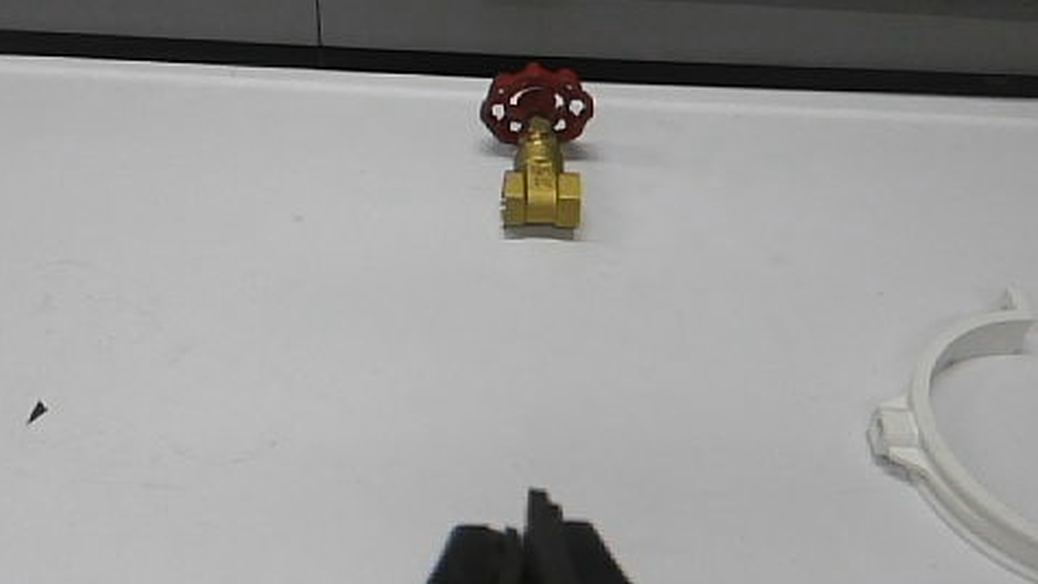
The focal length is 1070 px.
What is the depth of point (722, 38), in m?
0.553
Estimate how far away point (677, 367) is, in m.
0.428
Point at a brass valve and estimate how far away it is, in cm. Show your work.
Pixel: (539, 107)
Edges: (532, 226), (539, 65)
Size in pixels = sqrt((539 - 532)^2 + (226 - 65)^2) = 161 px
True size ≈ 7.4 cm
Depth = focal length * true size / size in pixels = 1070 * 7.4 / 161 = 49.2 cm
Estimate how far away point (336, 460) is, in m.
0.384
